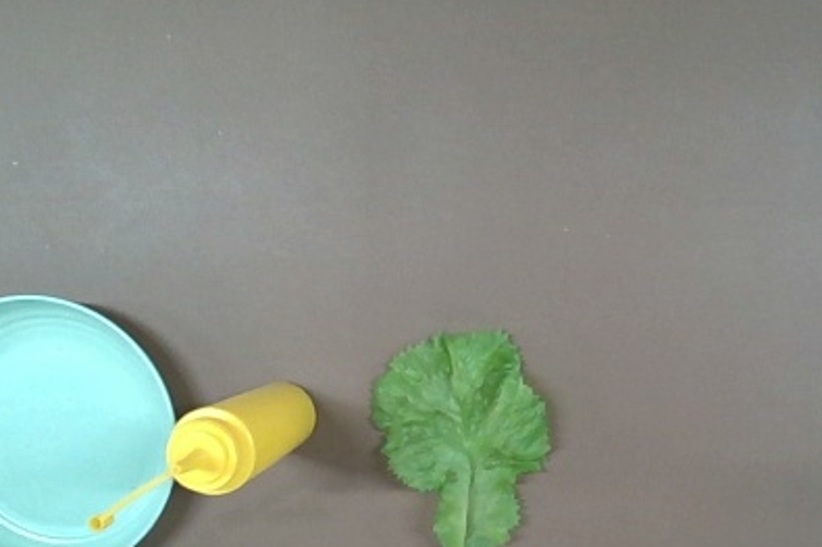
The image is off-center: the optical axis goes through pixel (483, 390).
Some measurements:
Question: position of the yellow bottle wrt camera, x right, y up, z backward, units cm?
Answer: -13.6, -2.8, -41.7

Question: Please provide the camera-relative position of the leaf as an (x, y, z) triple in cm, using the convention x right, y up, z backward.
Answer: -1.4, -1.9, -54.5

